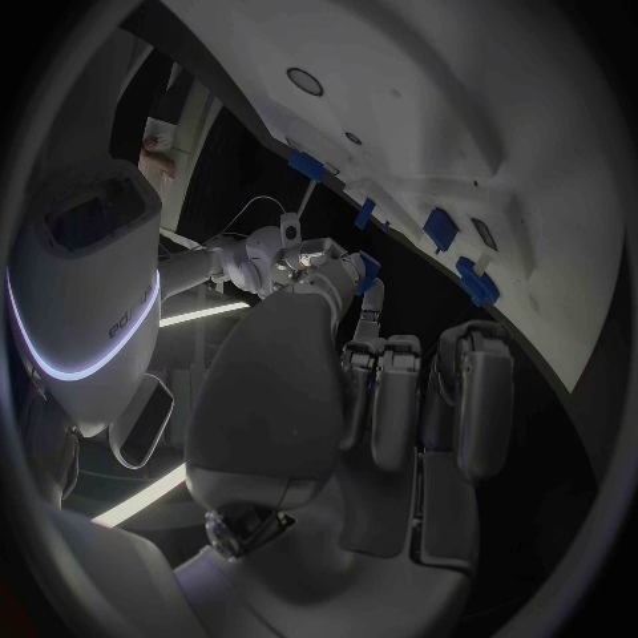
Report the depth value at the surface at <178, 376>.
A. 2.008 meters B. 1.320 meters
A
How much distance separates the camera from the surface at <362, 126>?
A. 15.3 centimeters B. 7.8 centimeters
B
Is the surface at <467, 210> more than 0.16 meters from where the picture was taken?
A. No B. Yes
A
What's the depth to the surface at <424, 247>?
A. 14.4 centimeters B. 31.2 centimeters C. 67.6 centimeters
B
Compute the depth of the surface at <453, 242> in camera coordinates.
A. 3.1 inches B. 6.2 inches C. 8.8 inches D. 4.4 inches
B
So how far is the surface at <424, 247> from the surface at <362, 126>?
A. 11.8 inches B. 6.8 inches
A
